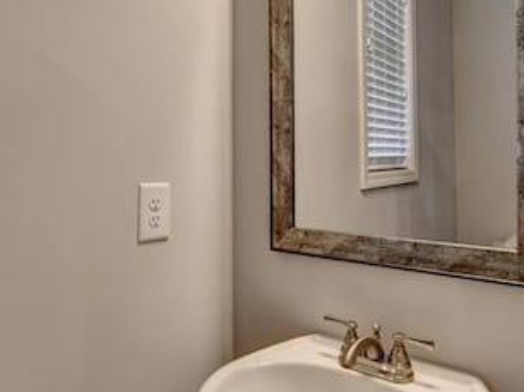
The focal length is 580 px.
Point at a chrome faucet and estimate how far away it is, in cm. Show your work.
Position in the image: (375, 353)
Endpoints: (324, 319), (413, 368)
Apparent span = √((413 − 324)² + (368 − 319)²) = 102 px
True span ≈ 16.6 cm
Depth = focal length × true span / apparent span = 580 × 16.6 / 102 = 94.4 cm
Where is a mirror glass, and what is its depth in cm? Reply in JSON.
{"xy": [411, 50], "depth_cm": 102.1}
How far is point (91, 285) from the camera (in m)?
0.966
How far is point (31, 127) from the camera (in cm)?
89.5
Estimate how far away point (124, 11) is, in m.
1.009
